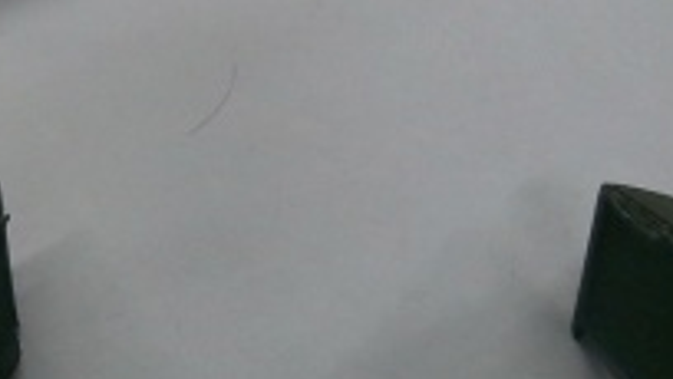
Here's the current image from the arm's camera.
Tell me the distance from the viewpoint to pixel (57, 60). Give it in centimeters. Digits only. 12
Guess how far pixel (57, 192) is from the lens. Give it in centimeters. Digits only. 11
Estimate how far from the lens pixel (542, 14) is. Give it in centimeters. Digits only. 14
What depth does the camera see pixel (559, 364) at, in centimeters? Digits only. 10
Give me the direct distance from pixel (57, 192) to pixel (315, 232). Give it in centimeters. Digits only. 4
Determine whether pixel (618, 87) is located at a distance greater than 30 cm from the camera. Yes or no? no
